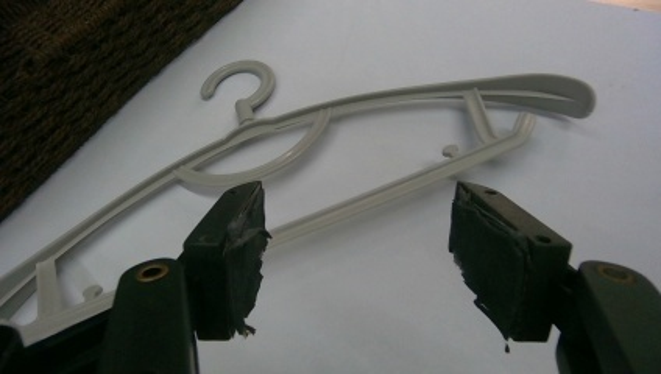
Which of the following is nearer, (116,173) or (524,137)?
(524,137)

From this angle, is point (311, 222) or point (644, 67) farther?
point (644, 67)

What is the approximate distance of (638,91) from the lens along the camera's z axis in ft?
0.77

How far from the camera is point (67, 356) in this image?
6.3 cm

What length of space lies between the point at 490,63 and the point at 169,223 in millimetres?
268

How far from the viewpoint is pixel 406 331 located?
0.18m

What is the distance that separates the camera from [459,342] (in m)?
0.18

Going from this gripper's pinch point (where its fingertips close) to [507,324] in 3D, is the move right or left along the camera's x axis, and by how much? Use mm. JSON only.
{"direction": "right", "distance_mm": 31}

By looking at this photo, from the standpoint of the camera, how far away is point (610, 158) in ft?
0.70

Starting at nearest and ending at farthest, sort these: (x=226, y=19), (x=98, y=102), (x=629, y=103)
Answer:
(x=629, y=103)
(x=98, y=102)
(x=226, y=19)

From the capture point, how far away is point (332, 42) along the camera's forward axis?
0.30m

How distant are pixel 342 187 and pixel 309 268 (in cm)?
5.8

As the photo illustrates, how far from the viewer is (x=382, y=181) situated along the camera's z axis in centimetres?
22.7

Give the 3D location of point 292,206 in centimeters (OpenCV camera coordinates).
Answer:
(-2.5, 1.3, 22.7)

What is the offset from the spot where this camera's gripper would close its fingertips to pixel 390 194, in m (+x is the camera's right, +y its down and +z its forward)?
(0.030, -0.002, 0.105)

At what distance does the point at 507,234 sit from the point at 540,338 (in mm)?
23

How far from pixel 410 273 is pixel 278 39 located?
0.24 meters

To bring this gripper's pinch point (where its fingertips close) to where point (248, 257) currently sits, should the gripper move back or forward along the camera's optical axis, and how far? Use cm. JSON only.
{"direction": "back", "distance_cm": 2.9}

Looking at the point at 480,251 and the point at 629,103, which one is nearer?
the point at 480,251

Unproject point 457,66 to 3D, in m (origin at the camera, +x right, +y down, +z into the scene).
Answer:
(0.101, -0.095, 0.266)

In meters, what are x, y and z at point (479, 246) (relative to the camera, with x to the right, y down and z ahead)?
(0.038, 0.015, 0.086)

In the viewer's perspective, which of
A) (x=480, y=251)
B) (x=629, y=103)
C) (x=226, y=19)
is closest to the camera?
(x=480, y=251)

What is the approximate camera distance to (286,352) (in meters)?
0.18

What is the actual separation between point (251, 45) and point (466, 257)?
28.9cm

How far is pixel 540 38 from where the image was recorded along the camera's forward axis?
0.885 feet

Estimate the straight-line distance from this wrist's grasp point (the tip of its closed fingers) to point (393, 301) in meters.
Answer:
0.10
